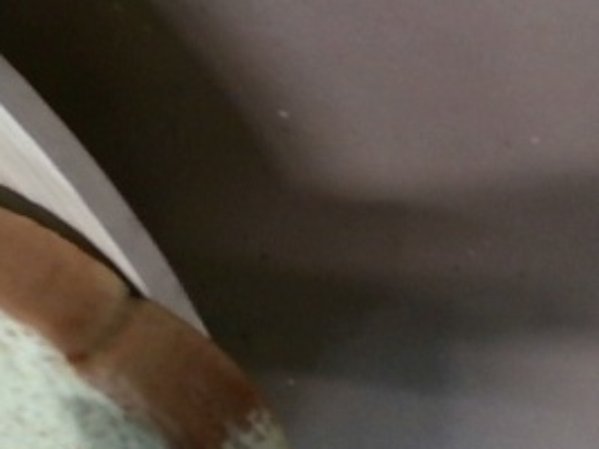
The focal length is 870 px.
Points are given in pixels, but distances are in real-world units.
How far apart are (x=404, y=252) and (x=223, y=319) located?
0.056 m

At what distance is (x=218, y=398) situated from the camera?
14.9cm

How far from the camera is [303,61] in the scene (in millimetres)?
168

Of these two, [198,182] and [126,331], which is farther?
[198,182]

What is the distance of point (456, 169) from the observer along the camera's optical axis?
168 millimetres

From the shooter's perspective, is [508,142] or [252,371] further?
[252,371]

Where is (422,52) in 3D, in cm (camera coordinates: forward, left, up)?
(15.7, -2.3, 3.1)

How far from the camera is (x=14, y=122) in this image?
149mm

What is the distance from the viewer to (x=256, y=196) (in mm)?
192

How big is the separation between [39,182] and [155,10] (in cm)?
4.4

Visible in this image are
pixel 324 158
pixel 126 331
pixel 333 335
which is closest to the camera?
pixel 126 331

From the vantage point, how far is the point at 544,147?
158mm

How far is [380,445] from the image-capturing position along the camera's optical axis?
22.2cm

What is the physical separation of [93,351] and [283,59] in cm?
6.6

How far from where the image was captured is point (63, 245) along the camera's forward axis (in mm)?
161

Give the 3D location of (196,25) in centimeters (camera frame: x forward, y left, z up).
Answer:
(17.3, 2.1, 4.0)

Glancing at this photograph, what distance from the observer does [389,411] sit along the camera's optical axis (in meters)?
0.214

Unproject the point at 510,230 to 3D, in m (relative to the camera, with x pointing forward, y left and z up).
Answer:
(0.171, -0.042, -0.001)

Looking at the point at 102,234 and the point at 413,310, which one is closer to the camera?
the point at 102,234

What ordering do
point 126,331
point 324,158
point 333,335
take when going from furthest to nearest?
point 333,335 > point 324,158 > point 126,331

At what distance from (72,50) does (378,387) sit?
0.345ft

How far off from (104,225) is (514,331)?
89 millimetres

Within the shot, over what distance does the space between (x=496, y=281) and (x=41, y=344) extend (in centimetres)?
9.0
